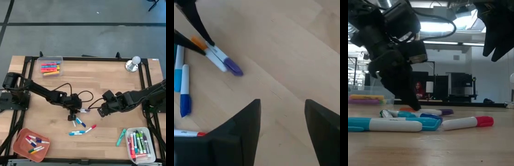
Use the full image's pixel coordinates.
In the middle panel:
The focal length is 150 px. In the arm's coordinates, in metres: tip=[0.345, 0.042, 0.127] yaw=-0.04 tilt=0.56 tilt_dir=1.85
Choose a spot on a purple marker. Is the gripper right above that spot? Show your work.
Purple marker: at (227, 63)
Going straight down, the gripper lands at: (292, 108)
Offset right in the picture ≈ -0.103 m
Offset up in the picture ≈ 0.074 m
Picture right, in the arm's axes = (cos(yaw), sin(yaw)) = (cos(-0.04), sin(-0.04)) = (0.999, -0.040)
Picture up, in the arm's axes = (-sin(yaw), cos(yaw)) = (0.040, 0.999)
Move = offset right * picture right + offset up * picture up = -0.103 * (0.999, -0.040) + 0.074 * (0.040, 0.999) = (-0.100, 0.078) m
Target = tip + move = (0.345, 0.042) + (-0.100, 0.078) = (0.245, 0.120) m
Distance to move = sqrt((-0.100)^2 + 0.078^2) = 0.127 m
Lined up (within 0.02 m)? 0.127 >= 0.02, so no
